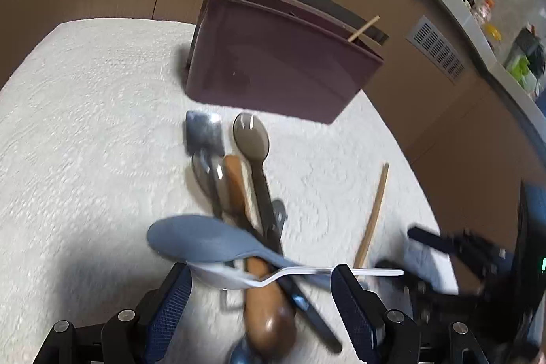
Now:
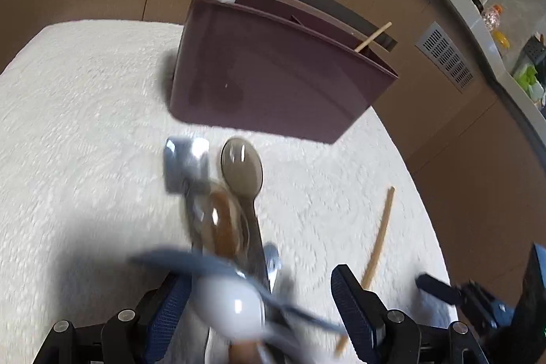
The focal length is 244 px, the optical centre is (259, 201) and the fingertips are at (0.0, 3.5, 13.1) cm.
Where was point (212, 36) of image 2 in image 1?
[224, 28]
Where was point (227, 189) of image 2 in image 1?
[239, 153]
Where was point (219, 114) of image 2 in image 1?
[229, 96]
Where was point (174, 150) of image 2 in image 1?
[193, 120]
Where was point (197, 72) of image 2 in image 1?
[211, 60]
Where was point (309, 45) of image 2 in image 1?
[305, 35]
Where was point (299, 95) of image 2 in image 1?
[298, 78]
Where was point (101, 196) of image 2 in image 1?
[128, 157]
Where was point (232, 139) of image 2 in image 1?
[241, 114]
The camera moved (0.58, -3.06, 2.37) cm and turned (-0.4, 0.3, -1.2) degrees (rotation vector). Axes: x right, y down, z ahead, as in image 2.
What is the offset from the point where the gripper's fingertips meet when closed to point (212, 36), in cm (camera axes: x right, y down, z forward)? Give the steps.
Same point in image 1: (224, 28)
Lens distortion: too large to triangulate
Depth by eye: about 12.2 cm
Right of the camera: about -2.9 cm
Down from the camera: about -10.1 cm
Offset = (right, down, depth) - fingertips = (-2.9, -10.1, 12.2) - (0.0, 3.5, 13.1) = (-2.9, -13.6, -0.9) cm
If I closed now, would that point be between the fingertips? no
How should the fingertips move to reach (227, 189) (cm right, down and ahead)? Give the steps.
Same point in image 1: (239, 153)
Lens distortion: small
Without the rotation = (239, 153) rotated by (0.4, -0.3, 1.2) degrees = (239, 151)
Disparity in y = 151 - 189 = -38 px
Pixels from centre = 151 - 201 = -50 px
Depth = (focal length * move down - pixels from centre * move ahead) / disparity = (244 * (-3.06) - (-50) * 2.37) / (-38) = (-746.64 - (-118.5)) / (-38) = -628.14 / (-38) = 16.5 cm
Right of the camera = (x - centre x) * depth / focal length = (227 - 259) * 16.5 / 244 = -2.2 cm
Down from the camera = (y - centre y) * depth / focal length = (189 - 201) * 16.5 / 244 = -0.8 cm
Offset = (right, down, depth) - fingertips = (-2.2, -0.8, 16.5) - (0.0, 3.5, 13.1) = (-2.2, -4.3, 3.4) cm
If I closed now, would that point be between the fingertips? no
